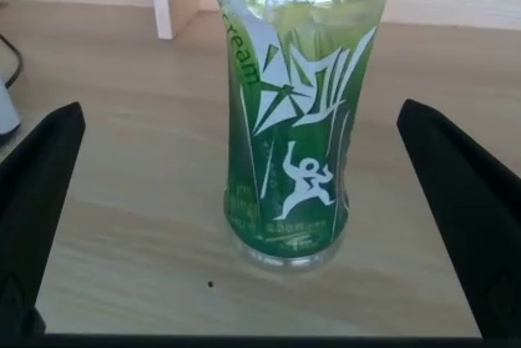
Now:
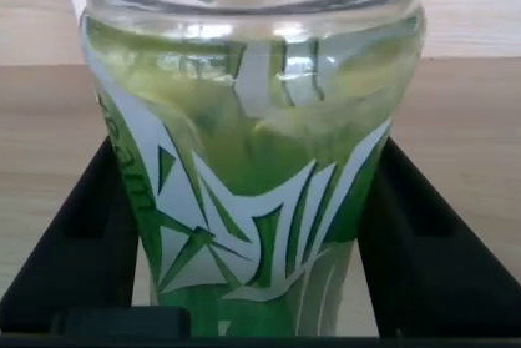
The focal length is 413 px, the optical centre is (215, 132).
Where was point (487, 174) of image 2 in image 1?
[476, 116]
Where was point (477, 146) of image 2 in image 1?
[474, 97]
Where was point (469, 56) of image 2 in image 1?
[488, 25]
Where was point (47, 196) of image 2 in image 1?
[127, 105]
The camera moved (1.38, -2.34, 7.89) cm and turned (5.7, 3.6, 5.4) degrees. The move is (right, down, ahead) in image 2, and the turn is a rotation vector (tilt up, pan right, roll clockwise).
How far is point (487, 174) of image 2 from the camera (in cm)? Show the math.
Same point in image 1: (476, 116)
Lens distortion: small
Corrected for the turn = (476, 116) rotated by (-5.7, -3.6, -5.4) degrees = (440, 135)
Parallax in x = 440 - 487 = -47 px
Pixels from centre = 440 - 215 = 225 px
Depth = (focal length * move right - pixels from centre * move ahead) / parallax = (413 * 1.38 - 225 * 7.89) / (-47) = (569.94 - 1775.25) / (-47) = -1205.31 / (-47) = 25.6 cm
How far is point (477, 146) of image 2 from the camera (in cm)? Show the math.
Same point in image 1: (474, 97)
Lens distortion: small
Corrected for the turn = (474, 97) rotated by (-5.7, -3.6, -5.4) degrees = (435, 117)
Parallax in x = 435 - 477 = -42 px
Pixels from centre = 435 - 215 = 220 px
Depth = (focal length * move right - pixels from centre * move ahead) / parallax = (413 * 1.38 - 220 * 7.89) / (-42) = (569.94 - 1735.8) / (-42) = -1165.86 / (-42) = 27.8 cm
